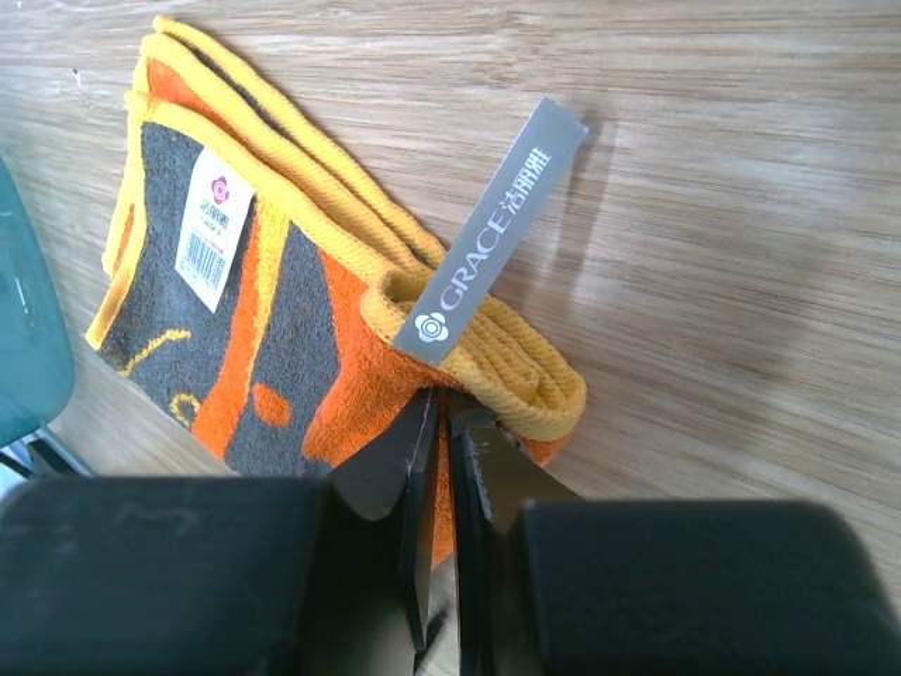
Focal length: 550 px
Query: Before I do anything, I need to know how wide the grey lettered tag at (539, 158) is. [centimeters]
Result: 1.2 centimeters
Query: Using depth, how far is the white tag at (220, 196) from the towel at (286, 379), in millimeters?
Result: 64 millimeters
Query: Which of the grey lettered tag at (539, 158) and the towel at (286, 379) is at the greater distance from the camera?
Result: The towel
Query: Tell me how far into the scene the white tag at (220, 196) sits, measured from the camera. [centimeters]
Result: 18.0 centimeters
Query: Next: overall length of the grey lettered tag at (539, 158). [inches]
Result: 2.4 inches
